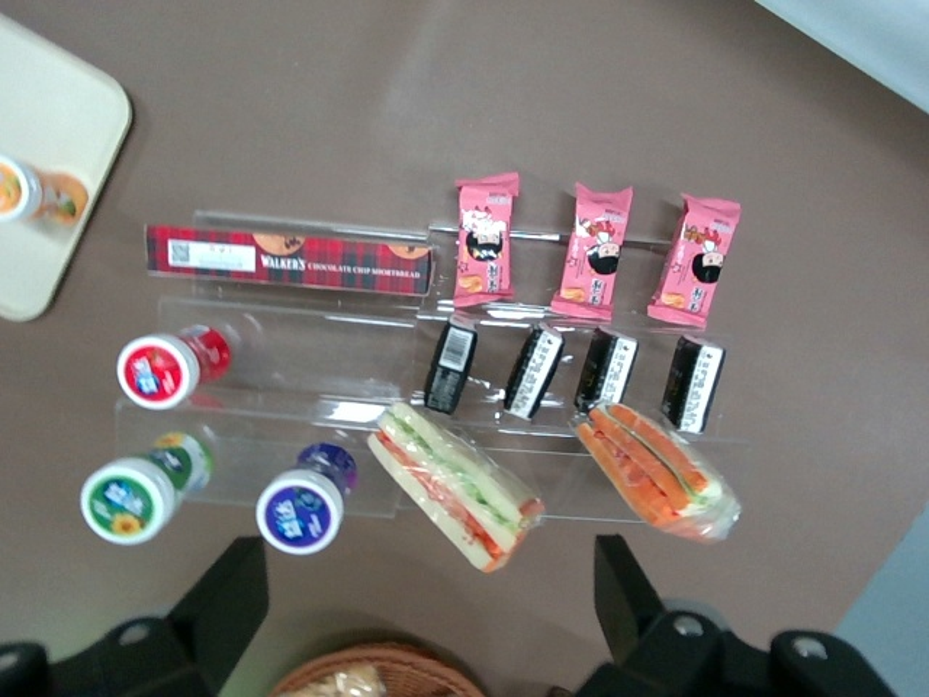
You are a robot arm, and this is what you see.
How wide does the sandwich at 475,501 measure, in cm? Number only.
5.8
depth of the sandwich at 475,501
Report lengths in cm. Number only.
36.7
